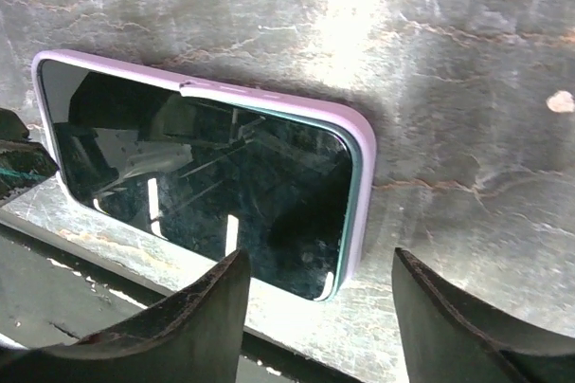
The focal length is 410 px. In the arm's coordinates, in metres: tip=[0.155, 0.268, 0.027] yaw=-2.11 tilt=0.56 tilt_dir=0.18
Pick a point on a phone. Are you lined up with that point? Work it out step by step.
Phone: at (225, 167)
Spot straight below the gripper: (326, 251)
Error right in the picture ≈ -0.041 m
Error up in the picture ≈ 0.028 m
Picture right, in the arm's axes = (cos(yaw), sin(yaw)) = (cos(-2.11), sin(-2.11)) = (-0.513, -0.858)
Picture up, in the arm's axes = (-sin(yaw), cos(yaw)) = (0.858, -0.513)
Move = error right * picture right + error up * picture up = -0.041 * (-0.513, -0.858) + 0.028 * (0.858, -0.513) = (0.045, 0.021) m
Target = tip + move = (0.155, 0.268) + (0.045, 0.021) = (0.200, 0.289) m
Length of the move = sqrt(0.045^2 + 0.021^2) = 0.050 m
Lined up (within 0.02 m)? 0.050 >= 0.02, so no
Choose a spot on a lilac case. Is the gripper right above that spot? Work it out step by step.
Lilac case: at (326, 111)
Spot straight below the gripper: (326, 251)
Error right in the picture ≈ 0.000 m
Error up in the picture ≈ 0.052 m
Picture right, in the arm's axes = (cos(yaw), sin(yaw)) = (cos(-2.11), sin(-2.11)) = (-0.513, -0.858)
Picture up, in the arm's axes = (-sin(yaw), cos(yaw)) = (0.858, -0.513)
Move = error right * picture right + error up * picture up = 0.000 * (-0.513, -0.858) + 0.052 * (0.858, -0.513) = (0.045, -0.027) m
Target = tip + move = (0.155, 0.268) + (0.045, -0.027) = (0.200, 0.241) m
Length of the move = sqrt(0.045^2 + (-0.027)^2) = 0.052 m
Lined up (within 0.02 m)? 0.052 >= 0.02, so no
